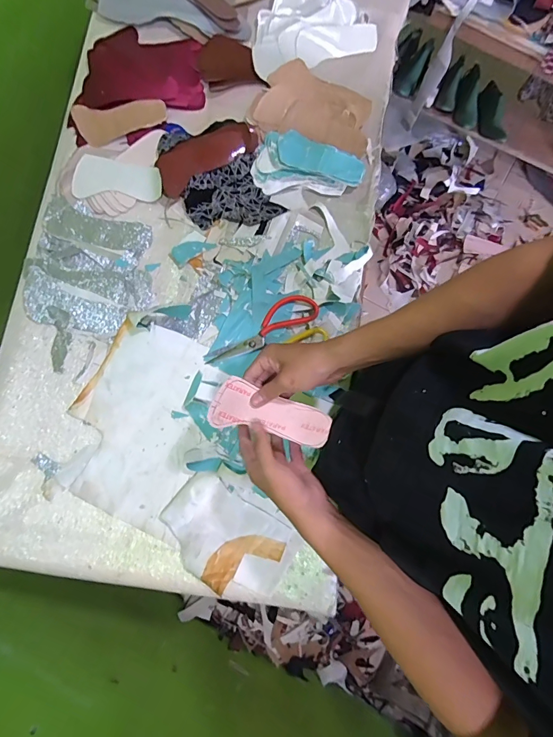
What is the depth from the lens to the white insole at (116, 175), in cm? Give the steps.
Edge pixels: (72, 176), (161, 181)
True size parallel to the image plane ≈ 15.9 cm
Size in pixels = √((161 - 72)² + (181 - 176)²) = 89 px
Focal length ≈ 390 px
Depth = focal length × true size / size in pixels = 390 × 15.9 / 89 = 69.7 cm
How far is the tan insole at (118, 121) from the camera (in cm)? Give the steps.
Edge pixels: (73, 123), (167, 116)
True size parallel to the image plane ≈ 17.4 cm
Size in pixels = √((167 - 73)² + (123 - 116)²) = 94 px
Depth = focal length × true size / size in pixels = 390 × 17.4 / 94 = 72.2 cm
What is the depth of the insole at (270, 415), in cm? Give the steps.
Edge pixels: (212, 399), (331, 427)
True size parallel to the image plane ≈ 15.5 cm
Size in pixels = √((331 - 212)² + (427 - 399)²) = 122 px
Depth = focal length × true size / size in pixels = 390 × 15.5 / 122 = 49.5 cm
